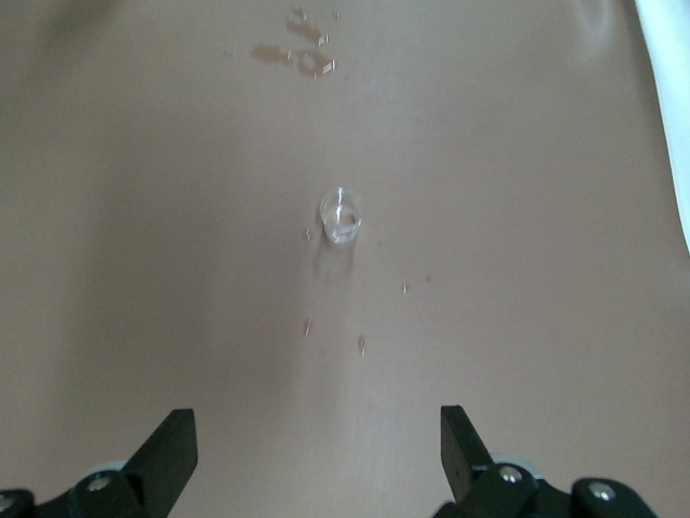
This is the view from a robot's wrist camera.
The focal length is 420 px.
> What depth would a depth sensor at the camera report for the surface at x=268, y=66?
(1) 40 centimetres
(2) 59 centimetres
(2)
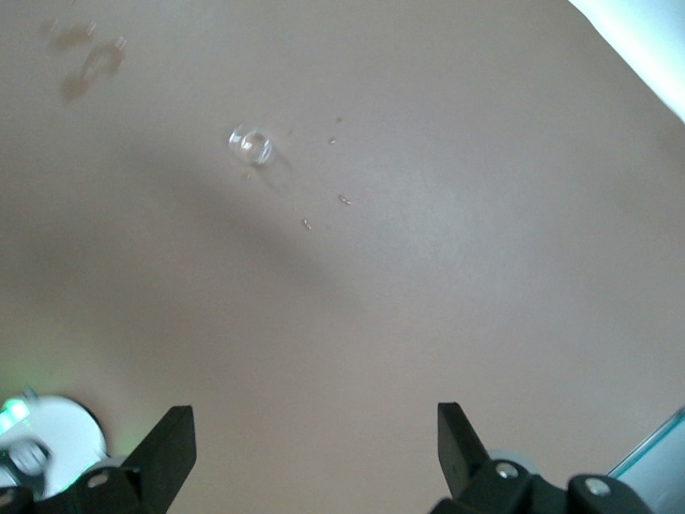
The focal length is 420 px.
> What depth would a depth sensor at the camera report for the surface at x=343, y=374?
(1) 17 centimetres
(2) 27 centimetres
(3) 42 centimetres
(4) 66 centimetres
(4)
